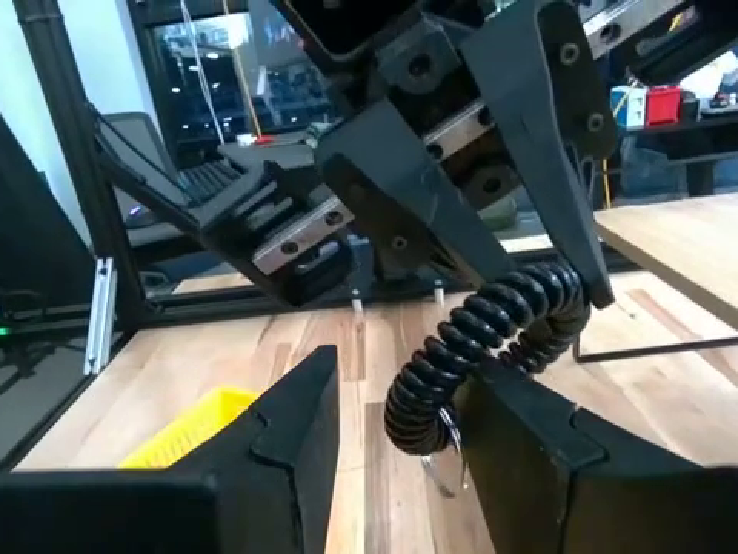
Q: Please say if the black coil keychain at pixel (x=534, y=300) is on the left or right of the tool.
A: right
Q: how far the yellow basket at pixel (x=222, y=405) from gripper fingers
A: approximately 12.9 inches
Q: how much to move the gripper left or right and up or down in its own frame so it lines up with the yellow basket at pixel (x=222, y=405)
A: left: 4.8 inches, then down: 7.1 inches
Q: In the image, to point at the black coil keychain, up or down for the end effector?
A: up
